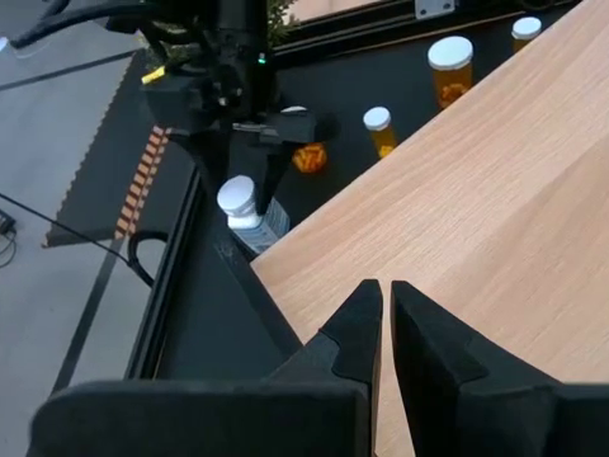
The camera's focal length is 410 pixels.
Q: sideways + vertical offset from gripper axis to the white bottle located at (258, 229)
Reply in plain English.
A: It's 9.5 cm to the left and 7.7 cm down.
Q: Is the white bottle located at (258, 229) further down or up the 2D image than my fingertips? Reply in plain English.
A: In the 2D image, the white bottle located at (258, 229) appears further up.
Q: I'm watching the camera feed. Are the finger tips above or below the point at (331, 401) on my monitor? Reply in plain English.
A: The finger tips appear above the point at (331, 401) in the picture.
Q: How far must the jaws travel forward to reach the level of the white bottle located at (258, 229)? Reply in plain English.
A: Approx. 27.7 cm.
